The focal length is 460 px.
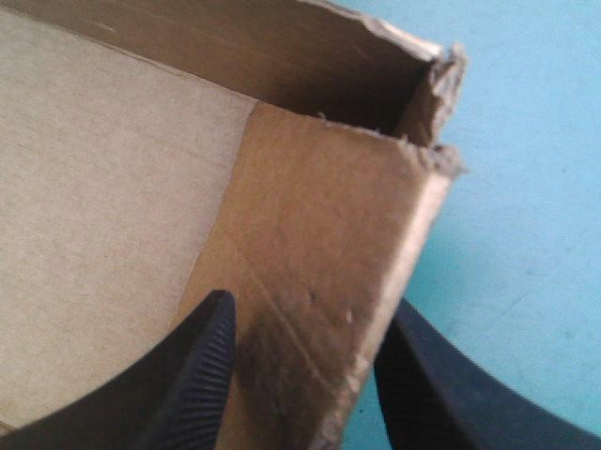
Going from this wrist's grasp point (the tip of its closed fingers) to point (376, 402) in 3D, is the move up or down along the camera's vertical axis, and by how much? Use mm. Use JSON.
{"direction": "down", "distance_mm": 49}

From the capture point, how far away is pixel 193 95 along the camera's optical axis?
18.5cm

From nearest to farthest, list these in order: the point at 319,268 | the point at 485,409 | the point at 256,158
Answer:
the point at 485,409
the point at 319,268
the point at 256,158

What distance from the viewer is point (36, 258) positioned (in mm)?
202

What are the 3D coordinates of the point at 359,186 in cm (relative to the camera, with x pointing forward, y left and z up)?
(9.2, -1.2, 0.3)

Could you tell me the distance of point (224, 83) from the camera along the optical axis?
176mm

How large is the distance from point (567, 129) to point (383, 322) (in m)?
0.131

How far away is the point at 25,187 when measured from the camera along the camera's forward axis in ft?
0.655

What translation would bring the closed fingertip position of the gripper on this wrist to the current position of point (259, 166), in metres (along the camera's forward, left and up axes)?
(0.032, 0.015, 0.044)

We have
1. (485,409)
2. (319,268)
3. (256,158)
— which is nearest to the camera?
(485,409)

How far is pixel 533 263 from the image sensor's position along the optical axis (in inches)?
6.88

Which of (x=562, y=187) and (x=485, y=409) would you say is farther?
(x=562, y=187)

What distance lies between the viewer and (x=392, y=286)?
7.8 cm

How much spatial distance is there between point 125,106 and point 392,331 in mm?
143

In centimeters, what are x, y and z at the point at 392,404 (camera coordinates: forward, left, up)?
(10.2, -2.0, -4.4)

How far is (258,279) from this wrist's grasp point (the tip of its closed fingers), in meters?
0.017

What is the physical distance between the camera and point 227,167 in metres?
0.186

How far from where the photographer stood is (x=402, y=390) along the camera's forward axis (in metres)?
0.095

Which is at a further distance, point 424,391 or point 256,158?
point 256,158

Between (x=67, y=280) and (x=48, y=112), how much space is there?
7.1 centimetres

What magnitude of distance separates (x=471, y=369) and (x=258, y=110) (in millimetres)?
120

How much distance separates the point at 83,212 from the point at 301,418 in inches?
5.72

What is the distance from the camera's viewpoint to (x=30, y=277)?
0.665 feet

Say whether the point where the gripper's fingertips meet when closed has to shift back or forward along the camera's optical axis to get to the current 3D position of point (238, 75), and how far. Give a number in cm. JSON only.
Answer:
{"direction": "forward", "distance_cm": 3.4}

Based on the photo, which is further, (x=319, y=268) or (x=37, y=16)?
(x=37, y=16)

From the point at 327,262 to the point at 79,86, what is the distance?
149 mm

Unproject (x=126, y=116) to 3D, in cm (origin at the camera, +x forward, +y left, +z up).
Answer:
(19.0, 7.1, 3.5)
